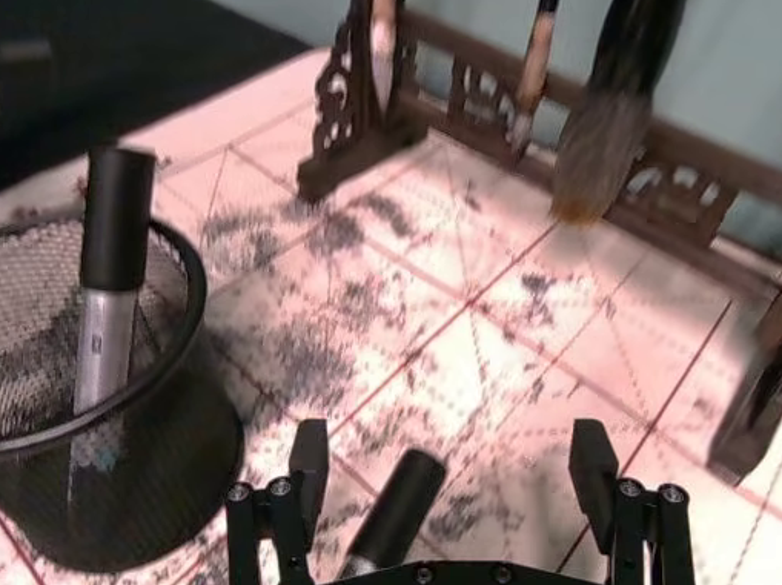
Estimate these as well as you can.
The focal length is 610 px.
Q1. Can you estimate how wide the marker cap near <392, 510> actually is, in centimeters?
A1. 1.8 cm

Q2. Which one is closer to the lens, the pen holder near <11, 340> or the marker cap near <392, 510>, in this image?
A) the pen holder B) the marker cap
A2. B)

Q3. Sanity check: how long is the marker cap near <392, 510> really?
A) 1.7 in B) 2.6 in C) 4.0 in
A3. A)

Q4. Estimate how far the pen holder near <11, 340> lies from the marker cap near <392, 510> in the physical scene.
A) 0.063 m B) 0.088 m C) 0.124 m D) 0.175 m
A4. D)

